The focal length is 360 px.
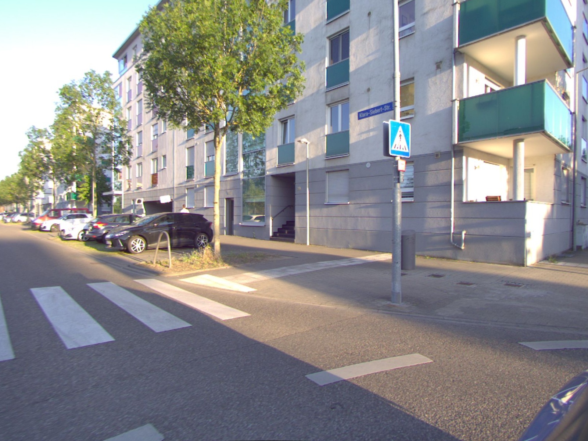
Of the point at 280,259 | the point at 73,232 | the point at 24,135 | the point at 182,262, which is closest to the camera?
the point at 182,262

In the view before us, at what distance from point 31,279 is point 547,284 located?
11.2 m

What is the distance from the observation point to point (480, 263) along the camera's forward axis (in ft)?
35.4

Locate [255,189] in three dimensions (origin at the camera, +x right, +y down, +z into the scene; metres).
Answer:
(-2.30, -1.72, 21.29)

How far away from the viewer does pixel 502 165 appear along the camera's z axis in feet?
45.7

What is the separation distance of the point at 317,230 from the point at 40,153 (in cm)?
2916

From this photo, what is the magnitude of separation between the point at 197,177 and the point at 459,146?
17.3m

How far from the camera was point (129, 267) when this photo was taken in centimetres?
994

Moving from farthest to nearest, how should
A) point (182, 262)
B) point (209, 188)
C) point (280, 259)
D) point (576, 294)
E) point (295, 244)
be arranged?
point (209, 188) > point (295, 244) > point (280, 259) > point (182, 262) > point (576, 294)

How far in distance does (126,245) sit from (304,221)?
770 cm

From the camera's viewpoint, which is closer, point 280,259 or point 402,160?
point 280,259

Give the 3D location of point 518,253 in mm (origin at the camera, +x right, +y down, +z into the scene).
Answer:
(6257, 870, 10654)

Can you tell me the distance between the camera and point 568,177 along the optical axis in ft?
50.5

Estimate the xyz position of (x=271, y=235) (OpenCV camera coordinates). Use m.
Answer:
(-1.16, 0.76, 18.69)

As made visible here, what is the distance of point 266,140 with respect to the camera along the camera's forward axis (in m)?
18.9

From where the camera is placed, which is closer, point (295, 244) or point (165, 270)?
point (165, 270)

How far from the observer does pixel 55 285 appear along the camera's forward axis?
718 cm

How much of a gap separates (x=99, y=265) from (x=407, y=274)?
332 inches

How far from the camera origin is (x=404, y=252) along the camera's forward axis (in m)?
13.2

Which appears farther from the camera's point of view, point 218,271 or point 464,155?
point 464,155

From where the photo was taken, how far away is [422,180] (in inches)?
499

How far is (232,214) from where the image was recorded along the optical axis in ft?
72.6

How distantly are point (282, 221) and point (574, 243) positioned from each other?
1261 cm
